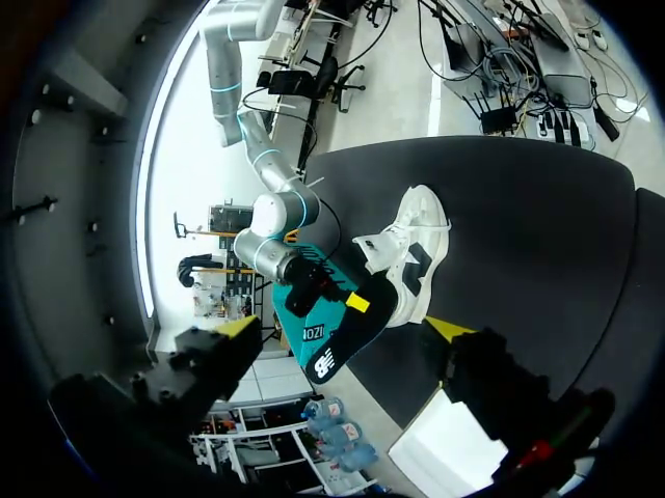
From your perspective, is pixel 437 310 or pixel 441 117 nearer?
pixel 437 310

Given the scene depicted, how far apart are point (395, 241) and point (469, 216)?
0.146 metres

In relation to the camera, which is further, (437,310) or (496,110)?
(496,110)

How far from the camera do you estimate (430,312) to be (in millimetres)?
402

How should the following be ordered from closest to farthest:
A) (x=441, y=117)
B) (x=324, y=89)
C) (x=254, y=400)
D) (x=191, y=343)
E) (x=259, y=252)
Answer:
(x=191, y=343), (x=259, y=252), (x=441, y=117), (x=324, y=89), (x=254, y=400)

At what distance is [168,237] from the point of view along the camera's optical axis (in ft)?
8.550

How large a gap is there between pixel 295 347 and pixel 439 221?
2.016ft

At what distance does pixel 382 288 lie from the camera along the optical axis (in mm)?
400

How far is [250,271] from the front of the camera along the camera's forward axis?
2.747 meters

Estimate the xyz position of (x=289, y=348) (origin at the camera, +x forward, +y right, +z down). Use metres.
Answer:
(3.109, -0.754, 1.642)

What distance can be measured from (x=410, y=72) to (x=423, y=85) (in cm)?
26.1

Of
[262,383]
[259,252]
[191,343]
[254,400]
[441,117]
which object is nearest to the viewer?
[191,343]

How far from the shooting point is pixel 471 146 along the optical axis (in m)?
0.326

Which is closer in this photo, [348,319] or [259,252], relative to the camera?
[348,319]

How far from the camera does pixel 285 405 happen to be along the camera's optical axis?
90.73 inches

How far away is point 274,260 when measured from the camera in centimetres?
46.5

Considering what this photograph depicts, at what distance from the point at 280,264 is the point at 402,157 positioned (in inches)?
15.12

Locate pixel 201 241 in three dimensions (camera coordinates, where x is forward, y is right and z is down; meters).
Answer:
(2.848, -2.056, -0.040)

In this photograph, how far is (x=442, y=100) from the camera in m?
1.128

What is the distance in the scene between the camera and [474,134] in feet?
3.121

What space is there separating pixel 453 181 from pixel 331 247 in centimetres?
50.6

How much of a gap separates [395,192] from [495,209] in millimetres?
263

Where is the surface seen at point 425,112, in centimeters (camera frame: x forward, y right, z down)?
(128.1, 63.6, -94.9)
